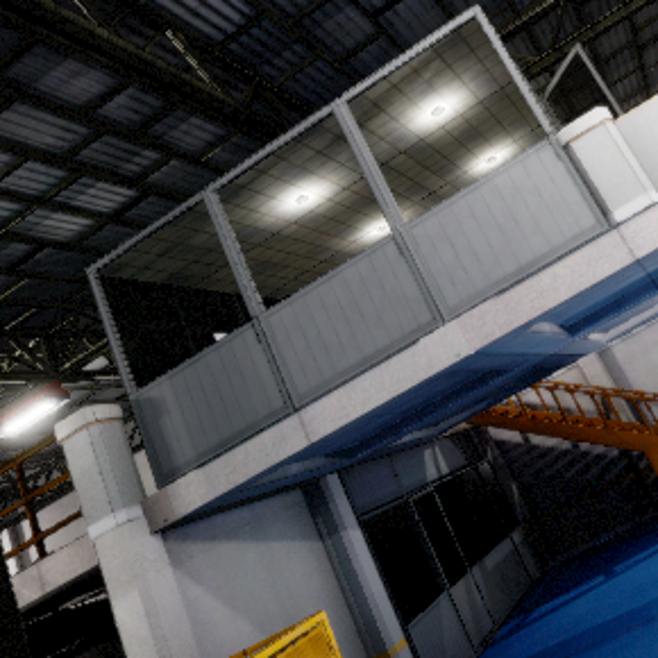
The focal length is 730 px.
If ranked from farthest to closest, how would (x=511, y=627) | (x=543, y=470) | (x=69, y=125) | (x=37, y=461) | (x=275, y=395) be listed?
(x=37, y=461)
(x=543, y=470)
(x=511, y=627)
(x=69, y=125)
(x=275, y=395)

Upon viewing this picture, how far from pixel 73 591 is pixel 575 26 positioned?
12.6m

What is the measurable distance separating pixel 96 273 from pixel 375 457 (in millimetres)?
6040

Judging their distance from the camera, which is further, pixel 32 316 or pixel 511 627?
pixel 32 316

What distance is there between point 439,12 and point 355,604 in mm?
9309

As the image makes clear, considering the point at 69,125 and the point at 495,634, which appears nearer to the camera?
the point at 69,125

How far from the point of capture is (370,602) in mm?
11901

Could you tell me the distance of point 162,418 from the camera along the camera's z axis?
9.36m

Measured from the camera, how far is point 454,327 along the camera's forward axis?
757 centimetres

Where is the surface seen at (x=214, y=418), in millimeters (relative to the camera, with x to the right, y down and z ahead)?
(-1243, 959, 9002)

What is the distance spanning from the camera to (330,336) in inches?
328

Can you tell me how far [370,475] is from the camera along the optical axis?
13620mm

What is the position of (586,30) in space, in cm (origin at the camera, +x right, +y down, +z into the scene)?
(425, -494, 1095)

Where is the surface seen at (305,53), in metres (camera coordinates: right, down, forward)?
(-0.34, -4.16, 10.61)

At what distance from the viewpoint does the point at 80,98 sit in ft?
32.5

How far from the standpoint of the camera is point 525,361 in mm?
10444

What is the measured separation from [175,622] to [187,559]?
2.99 feet

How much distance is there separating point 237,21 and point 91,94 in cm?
213

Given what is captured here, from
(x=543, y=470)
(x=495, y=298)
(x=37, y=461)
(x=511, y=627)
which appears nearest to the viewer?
(x=495, y=298)

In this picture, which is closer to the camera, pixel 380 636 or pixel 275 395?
pixel 275 395

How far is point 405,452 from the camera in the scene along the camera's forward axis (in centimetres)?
1524

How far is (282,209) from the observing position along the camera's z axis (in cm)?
1045

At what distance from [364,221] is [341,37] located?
3012 mm
